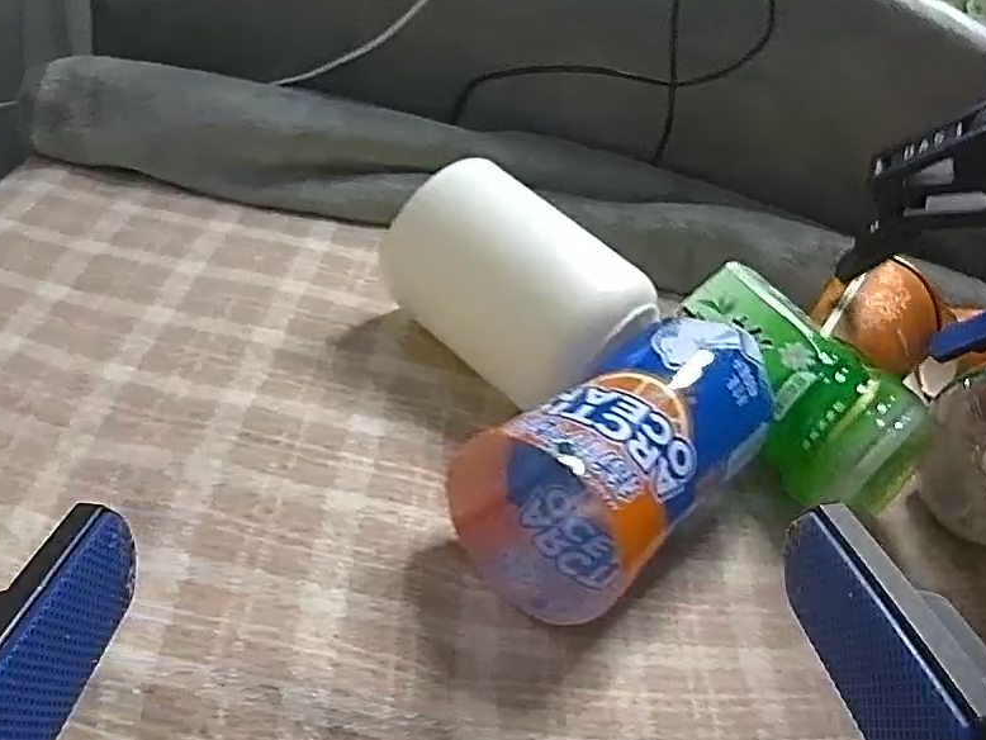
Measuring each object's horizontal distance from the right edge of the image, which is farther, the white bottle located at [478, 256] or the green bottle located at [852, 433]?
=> the white bottle
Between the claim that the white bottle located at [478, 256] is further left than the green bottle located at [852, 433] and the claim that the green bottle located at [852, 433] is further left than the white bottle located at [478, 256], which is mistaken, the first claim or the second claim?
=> the second claim
